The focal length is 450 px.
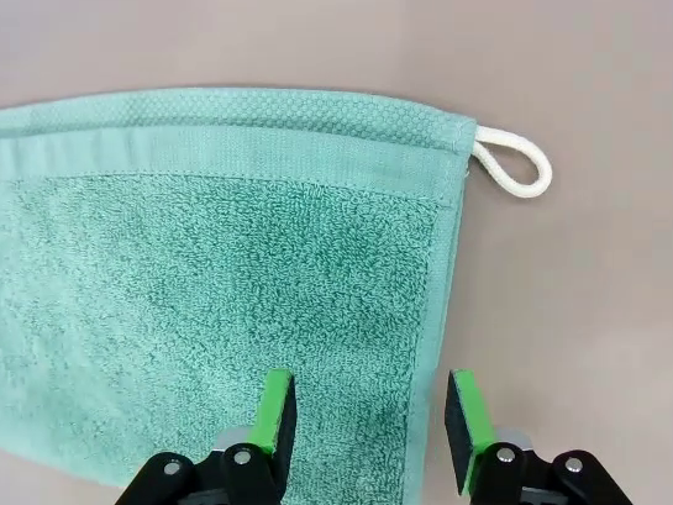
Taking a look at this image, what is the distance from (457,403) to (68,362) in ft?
0.570

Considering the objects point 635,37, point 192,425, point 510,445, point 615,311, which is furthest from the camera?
point 192,425

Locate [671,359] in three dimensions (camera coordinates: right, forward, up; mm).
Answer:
(153, 159, -47)

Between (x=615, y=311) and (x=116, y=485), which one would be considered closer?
(x=615, y=311)

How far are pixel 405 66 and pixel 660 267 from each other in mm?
129

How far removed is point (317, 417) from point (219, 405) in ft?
0.143

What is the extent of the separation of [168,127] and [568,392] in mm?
193

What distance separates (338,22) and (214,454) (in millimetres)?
139

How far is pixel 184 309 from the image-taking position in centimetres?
16.8

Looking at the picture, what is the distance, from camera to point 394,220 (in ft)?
0.494

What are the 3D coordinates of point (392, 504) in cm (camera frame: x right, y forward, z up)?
(2.3, 16.8, -10.7)

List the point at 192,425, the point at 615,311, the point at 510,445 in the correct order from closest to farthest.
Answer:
the point at 510,445, the point at 615,311, the point at 192,425

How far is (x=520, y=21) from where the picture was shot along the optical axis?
134mm

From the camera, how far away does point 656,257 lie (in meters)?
0.149

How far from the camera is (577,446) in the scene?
0.174 meters

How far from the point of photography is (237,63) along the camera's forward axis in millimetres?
147

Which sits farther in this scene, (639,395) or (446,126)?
(639,395)

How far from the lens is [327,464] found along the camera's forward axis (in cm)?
17.0

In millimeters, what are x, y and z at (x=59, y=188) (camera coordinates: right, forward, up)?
(-115, 160, 28)

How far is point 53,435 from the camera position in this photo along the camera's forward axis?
19.0 centimetres

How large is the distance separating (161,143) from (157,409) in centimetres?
11.5

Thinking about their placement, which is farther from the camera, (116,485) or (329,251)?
(116,485)

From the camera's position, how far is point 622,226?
14.8 cm
